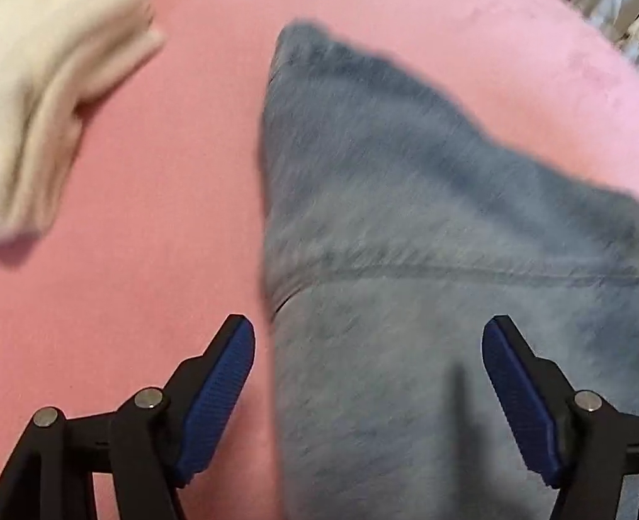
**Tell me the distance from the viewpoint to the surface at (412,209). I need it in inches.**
6.0 inches.

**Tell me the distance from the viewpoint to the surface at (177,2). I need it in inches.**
13.1 inches.

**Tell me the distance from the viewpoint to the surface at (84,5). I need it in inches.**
7.7 inches.

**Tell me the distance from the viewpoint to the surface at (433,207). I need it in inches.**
6.1 inches.

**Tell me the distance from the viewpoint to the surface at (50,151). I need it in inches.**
7.3 inches.

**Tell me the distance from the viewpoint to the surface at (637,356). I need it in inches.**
5.9 inches.

